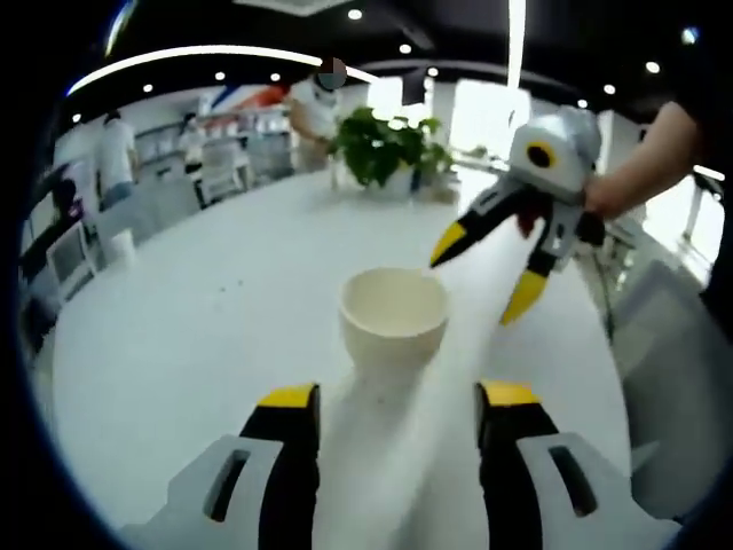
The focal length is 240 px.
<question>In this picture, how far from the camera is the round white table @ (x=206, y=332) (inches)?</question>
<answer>9.7 in</answer>
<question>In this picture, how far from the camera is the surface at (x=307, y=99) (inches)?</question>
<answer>43.1 in</answer>
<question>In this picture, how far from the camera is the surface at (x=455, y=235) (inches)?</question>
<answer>8.8 in</answer>
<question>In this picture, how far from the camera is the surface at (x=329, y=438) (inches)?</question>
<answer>6.7 in</answer>
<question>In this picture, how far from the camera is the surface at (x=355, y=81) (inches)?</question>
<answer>162.9 in</answer>
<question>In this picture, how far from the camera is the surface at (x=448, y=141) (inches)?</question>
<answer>171.2 in</answer>
